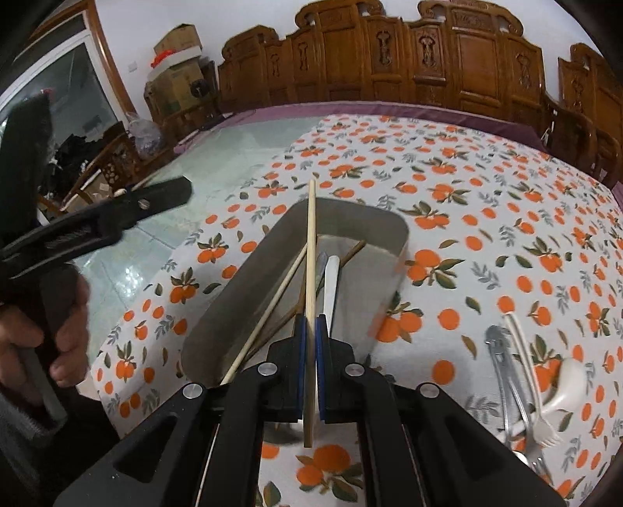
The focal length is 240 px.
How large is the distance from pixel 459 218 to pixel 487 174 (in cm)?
14.7

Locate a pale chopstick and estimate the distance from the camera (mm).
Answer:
[310, 250], 150 mm

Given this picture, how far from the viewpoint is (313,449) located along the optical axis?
0.470 ft

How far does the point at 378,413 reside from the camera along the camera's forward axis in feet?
0.189

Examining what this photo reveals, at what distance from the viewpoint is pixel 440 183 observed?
0.298 m

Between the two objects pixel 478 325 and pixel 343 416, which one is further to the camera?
pixel 478 325

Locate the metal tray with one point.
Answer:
(401,250)

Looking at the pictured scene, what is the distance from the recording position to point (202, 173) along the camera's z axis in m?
0.532

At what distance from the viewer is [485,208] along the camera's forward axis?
0.251 m

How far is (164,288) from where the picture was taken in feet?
0.963

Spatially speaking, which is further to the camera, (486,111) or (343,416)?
(486,111)

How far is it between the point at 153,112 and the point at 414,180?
209.3cm

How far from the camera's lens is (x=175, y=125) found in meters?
1.334

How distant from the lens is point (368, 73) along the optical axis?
0.911 meters

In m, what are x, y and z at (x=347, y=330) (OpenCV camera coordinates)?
(0.033, 0.058, 0.201)

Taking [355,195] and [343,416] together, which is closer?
[343,416]

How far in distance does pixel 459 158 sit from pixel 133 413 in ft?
1.998

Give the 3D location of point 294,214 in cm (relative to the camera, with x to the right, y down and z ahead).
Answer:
(-1.6, -5.1, 24.8)

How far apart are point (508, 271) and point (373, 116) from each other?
507 millimetres
